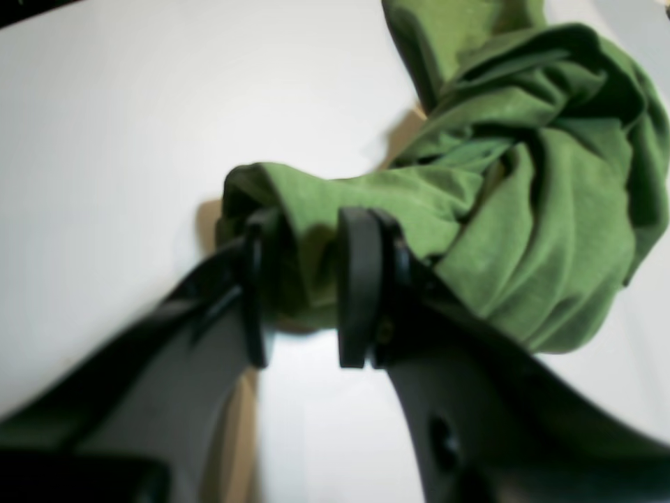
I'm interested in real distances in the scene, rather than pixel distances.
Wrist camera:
What's the length of the vector from the point at 260,406 to the point at 413,103?
About 18.2 cm
Verify: the point at 413,103 has smaller depth from the camera than the point at 509,323.
No
I need the actual distance from the point at 389,139 to the point at 509,323, not the on-screen one.
About 11.8 cm
Estimate the camera's range to the point at 109,112.
About 16.6 cm
Is the point at 260,406 less than 12 cm from the camera?
No
Ranking the point at 389,139 and the point at 501,230 by distance from the camera, which comes out farther?
The point at 389,139
